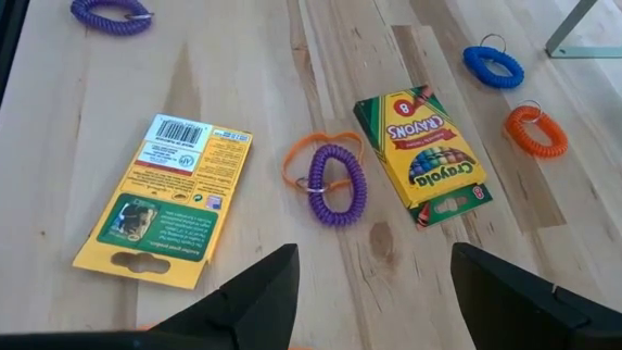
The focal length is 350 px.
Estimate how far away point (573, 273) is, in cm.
25.7
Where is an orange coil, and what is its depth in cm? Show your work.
Location: (527, 113)
Edge pixels: (511, 112), (561, 154)
Apparent span = √((561 − 511)² + (154 − 112)²) = 65 px
Physical span ≈ 5.6 cm
Depth = focal length × physical span ÷ apparent span = 350 × 5.6 ÷ 65 = 30.2 cm
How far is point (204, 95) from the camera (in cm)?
27.7
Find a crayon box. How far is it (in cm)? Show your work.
Location: (434, 170)
Edge pixels: (393, 94), (458, 213)
Apparent span = √((458 − 393)² + (213 − 94)²) = 136 px
Physical span ≈ 11.1 cm
Depth = focal length × physical span ÷ apparent span = 350 × 11.1 ÷ 136 = 28.6 cm
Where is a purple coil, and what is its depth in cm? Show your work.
Location: (130, 27)
Edge pixels: (76, 17), (151, 17)
Apparent span = 151 − 76 = 75 px
Physical span ≈ 5.8 cm
Depth = focal length × physical span ÷ apparent span = 350 × 5.8 ÷ 75 = 27.1 cm
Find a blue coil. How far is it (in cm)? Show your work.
Location: (478, 54)
Edge pixels: (464, 53), (521, 82)
Apparent span = √((521 − 464)² + (82 − 53)²) = 64 px
Physical span ≈ 6.1 cm
Depth = focal length × physical span ÷ apparent span = 350 × 6.1 ÷ 64 = 33.4 cm
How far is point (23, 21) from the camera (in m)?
0.282
